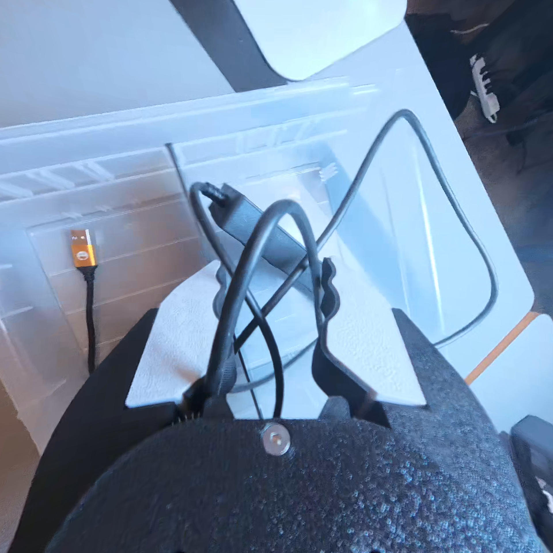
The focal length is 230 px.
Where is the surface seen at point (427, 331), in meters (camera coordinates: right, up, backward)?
(0.189, -0.069, -0.291)

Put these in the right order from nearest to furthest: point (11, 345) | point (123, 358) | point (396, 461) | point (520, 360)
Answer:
point (396, 461) → point (123, 358) → point (11, 345) → point (520, 360)

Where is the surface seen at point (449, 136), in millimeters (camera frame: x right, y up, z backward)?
(200, 161, -268)

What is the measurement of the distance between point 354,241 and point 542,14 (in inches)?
74.98

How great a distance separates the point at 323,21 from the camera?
0.218 meters

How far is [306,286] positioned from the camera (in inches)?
8.95

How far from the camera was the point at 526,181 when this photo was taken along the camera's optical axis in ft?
4.024

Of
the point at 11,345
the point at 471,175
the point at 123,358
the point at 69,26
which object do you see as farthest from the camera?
the point at 471,175

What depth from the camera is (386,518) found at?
4.0 centimetres

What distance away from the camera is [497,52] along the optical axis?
1.079m

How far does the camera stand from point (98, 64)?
0.186m

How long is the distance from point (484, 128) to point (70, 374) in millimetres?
1698

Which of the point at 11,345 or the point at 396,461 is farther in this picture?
the point at 11,345

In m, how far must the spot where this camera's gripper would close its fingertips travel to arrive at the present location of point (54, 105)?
0.218

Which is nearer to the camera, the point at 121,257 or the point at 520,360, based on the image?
the point at 121,257

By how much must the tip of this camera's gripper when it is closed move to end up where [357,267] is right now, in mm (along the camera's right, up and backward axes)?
(91, 1, -115)

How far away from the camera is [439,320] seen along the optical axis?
0.961 ft

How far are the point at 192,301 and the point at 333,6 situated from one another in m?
0.306

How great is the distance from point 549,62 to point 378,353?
1.947m

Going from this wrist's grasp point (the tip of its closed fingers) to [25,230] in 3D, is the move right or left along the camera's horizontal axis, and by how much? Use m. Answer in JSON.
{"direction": "left", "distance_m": 0.200}

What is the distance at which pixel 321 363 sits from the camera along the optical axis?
0.075 m

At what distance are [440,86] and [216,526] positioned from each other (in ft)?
4.678

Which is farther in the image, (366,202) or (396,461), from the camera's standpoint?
(366,202)

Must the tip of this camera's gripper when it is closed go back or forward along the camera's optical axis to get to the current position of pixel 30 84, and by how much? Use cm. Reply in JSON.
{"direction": "forward", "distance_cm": 3.3}

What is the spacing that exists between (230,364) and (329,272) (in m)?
0.070

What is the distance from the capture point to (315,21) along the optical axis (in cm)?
21.7

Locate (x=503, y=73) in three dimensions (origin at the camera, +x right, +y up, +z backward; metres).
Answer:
(1.071, 0.962, -1.097)
